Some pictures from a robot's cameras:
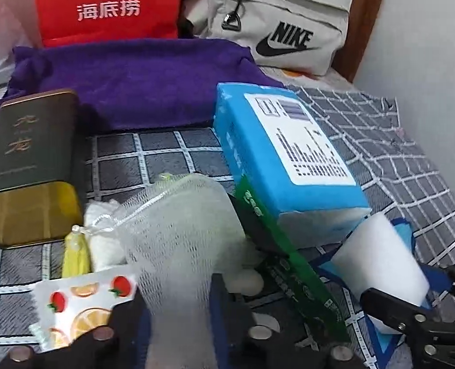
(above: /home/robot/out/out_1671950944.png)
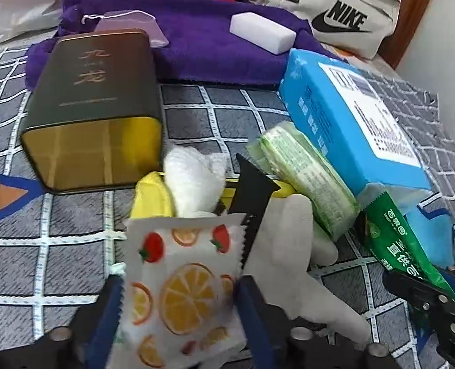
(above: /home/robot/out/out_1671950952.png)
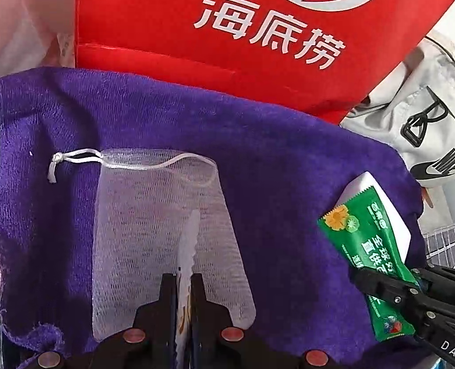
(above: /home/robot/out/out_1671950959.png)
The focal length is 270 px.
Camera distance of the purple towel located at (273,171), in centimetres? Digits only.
20.4
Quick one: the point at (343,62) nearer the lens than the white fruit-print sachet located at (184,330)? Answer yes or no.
No.
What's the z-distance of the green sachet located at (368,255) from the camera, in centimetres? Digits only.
18.8
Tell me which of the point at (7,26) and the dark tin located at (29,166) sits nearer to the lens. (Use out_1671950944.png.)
dark tin located at (29,166)
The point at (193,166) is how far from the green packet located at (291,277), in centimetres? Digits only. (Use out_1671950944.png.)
13.7
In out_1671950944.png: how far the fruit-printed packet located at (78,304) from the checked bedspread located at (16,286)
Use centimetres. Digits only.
8.4
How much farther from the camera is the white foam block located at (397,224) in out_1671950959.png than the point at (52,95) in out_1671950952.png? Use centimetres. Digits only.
8.5
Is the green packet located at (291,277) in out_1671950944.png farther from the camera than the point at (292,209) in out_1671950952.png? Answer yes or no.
Yes.
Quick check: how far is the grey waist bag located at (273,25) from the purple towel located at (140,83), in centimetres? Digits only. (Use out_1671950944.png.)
26.3
